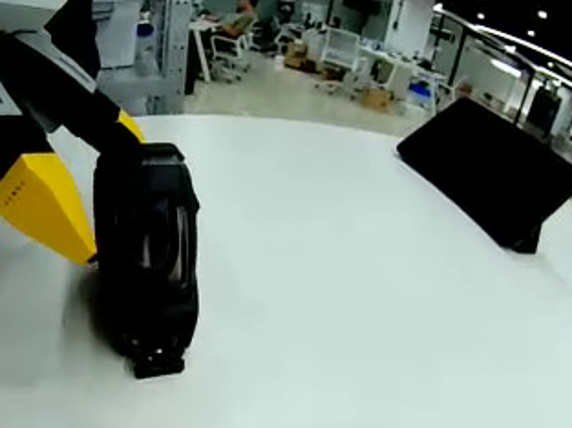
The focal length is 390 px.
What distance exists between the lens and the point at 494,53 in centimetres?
452.3

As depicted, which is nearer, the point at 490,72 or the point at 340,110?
the point at 340,110

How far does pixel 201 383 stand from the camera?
16.7 centimetres

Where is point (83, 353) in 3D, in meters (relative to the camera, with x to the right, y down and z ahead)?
(-0.101, 0.067, 0.165)

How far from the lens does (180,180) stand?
0.587 feet

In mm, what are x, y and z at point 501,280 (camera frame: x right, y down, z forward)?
(197, 46, 311)

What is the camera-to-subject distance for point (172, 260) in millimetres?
167

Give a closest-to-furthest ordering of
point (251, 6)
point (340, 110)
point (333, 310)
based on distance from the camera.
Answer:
point (333, 310) → point (340, 110) → point (251, 6)

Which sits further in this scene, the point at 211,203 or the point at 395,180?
the point at 395,180

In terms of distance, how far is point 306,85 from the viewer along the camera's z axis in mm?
4408

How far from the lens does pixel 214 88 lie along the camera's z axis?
11.745 feet

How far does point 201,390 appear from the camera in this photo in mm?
163

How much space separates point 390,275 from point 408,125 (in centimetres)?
393.8

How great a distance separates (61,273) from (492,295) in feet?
1.07

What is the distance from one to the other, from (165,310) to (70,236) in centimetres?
6.2

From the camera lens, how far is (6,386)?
136mm

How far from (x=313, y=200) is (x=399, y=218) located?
0.08 meters

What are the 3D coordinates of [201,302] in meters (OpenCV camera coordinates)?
(-0.048, 0.051, 0.215)

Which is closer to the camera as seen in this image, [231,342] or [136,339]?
[136,339]

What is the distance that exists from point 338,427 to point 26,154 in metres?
0.18

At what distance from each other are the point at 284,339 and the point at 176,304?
2.55 inches

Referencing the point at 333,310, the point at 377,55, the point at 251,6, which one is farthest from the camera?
the point at 251,6

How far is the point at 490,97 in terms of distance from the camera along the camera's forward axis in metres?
4.68
